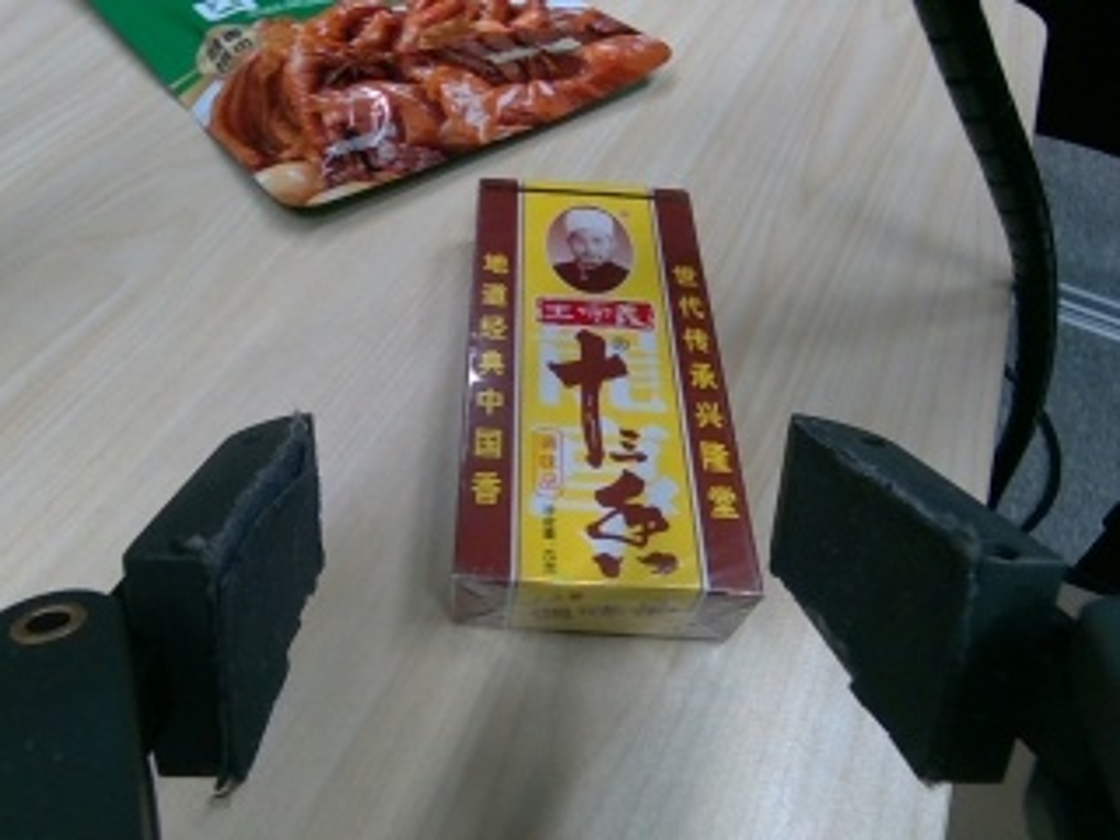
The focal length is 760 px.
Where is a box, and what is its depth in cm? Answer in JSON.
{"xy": [603, 516], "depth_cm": 14.9}
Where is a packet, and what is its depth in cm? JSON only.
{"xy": [344, 92], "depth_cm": 25.0}
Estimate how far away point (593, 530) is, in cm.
14.7
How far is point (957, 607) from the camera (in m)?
0.068
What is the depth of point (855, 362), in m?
0.208
